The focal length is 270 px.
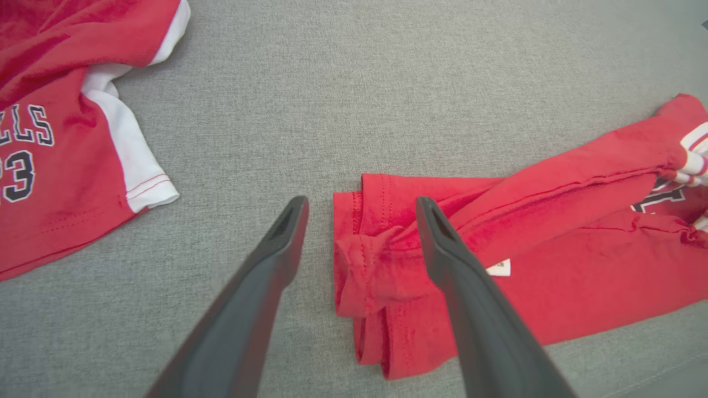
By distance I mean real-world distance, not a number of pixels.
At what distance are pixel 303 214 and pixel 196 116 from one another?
141 mm

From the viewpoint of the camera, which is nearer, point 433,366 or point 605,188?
point 433,366

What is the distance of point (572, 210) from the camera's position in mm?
166

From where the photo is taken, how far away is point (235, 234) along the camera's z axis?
16.3 centimetres

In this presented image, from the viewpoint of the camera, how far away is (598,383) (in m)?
0.17

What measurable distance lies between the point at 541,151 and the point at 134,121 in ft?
0.99

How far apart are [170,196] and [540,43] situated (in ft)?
1.19

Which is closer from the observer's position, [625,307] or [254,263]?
[254,263]

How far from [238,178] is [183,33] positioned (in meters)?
0.14

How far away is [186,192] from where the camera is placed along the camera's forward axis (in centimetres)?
16.7

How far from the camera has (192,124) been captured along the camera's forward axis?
0.18 m

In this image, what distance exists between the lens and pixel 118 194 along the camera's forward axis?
6.12 inches

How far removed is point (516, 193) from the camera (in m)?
0.16

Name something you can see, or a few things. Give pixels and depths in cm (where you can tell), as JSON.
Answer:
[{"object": "crumpled red hem", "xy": [381, 265]}, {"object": "red shirt", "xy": [55, 138], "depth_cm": 16.0}]

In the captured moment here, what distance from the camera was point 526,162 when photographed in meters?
0.21

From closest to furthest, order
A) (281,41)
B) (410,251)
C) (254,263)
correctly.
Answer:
(254,263), (410,251), (281,41)

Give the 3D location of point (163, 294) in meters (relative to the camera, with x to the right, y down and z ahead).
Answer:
(-0.106, 0.059, 0.148)

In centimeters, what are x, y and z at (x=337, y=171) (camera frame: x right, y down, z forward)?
(-1.0, -1.2, 18.5)
